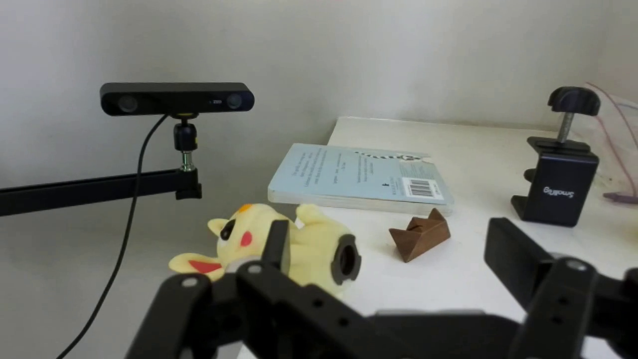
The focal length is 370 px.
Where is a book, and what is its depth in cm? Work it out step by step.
Position in the image: (329, 176)
Edge pixels: (276, 171), (447, 186)
Size in pixels = √((447 - 276)² + (186 - 171)²) = 172 px
Physical size ≈ 18.9 cm
Depth = focal length × physical size / size in pixels = 370 × 18.9 / 172 = 40.7 cm
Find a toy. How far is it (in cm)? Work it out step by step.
Position in the image: (426, 233)
Edge pixels: (413, 217), (429, 249)
Size in pixels = √((429 - 413)² + (249 - 217)²) = 36 px
Physical size ≈ 2.9 cm
Depth = focal length × physical size / size in pixels = 370 × 2.9 / 36 = 29.8 cm
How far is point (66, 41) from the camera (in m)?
0.758
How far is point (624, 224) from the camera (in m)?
0.388
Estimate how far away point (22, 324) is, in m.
1.115
